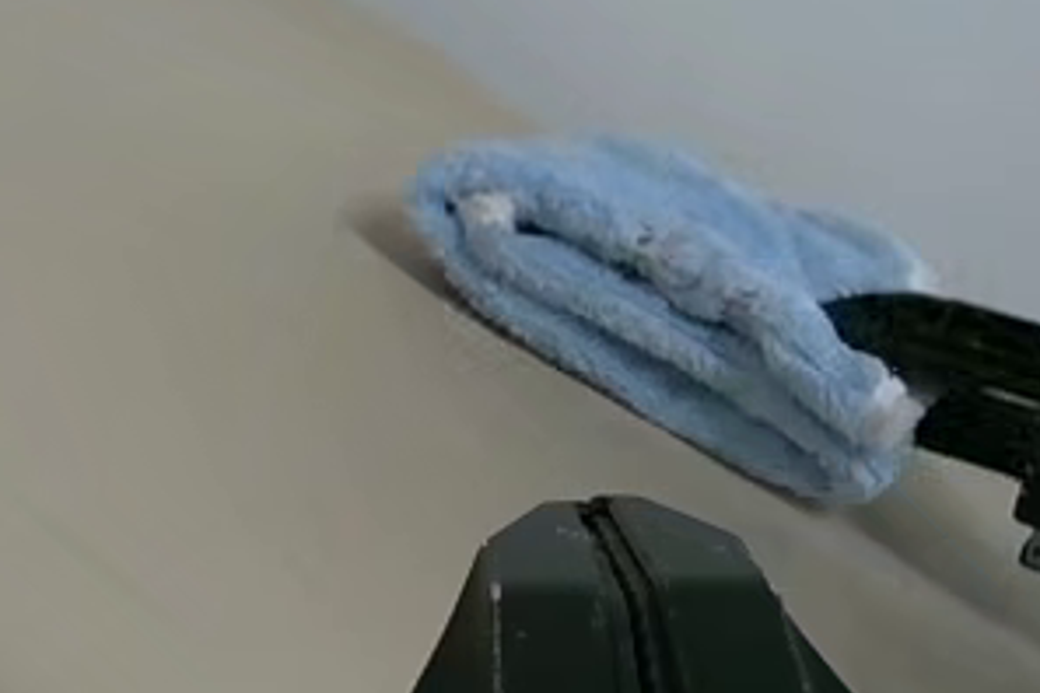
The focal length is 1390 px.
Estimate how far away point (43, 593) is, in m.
0.198
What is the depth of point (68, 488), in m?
0.223
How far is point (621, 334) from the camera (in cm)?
38.3
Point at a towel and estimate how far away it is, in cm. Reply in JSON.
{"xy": [653, 306], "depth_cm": 38.1}
